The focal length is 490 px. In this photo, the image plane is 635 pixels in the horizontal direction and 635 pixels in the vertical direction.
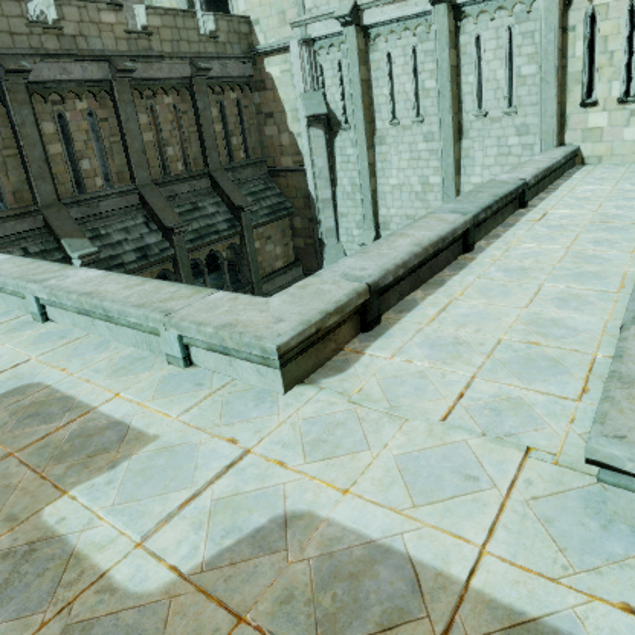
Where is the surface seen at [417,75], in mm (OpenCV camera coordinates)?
(3519, -8510, 16181)

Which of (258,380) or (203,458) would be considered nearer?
(203,458)

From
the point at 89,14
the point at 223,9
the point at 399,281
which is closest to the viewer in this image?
the point at 399,281

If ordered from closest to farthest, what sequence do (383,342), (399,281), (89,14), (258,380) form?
1. (258,380)
2. (383,342)
3. (399,281)
4. (89,14)

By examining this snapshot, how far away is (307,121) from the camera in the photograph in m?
18.1

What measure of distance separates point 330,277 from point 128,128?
13214 millimetres

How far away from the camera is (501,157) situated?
50.3 feet

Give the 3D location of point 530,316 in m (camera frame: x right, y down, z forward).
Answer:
(2.36, -0.03, 5.36)

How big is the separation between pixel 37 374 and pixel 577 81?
15080 mm

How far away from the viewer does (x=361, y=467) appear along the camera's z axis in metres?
3.61

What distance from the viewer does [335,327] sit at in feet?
16.5

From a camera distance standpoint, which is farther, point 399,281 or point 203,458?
point 399,281

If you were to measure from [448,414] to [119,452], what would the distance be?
2.69 meters

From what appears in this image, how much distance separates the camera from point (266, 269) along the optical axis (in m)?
20.6

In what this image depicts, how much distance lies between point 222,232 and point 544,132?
1145 cm

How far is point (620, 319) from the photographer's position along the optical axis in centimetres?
505

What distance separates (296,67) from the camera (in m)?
18.1

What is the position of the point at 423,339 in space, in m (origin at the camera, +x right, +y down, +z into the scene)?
(1.13, 0.21, 5.21)

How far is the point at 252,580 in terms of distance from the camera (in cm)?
294

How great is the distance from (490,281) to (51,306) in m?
6.08

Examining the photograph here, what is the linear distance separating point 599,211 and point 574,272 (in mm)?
3630

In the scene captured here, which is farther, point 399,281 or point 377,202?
point 377,202

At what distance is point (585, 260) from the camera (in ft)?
22.3
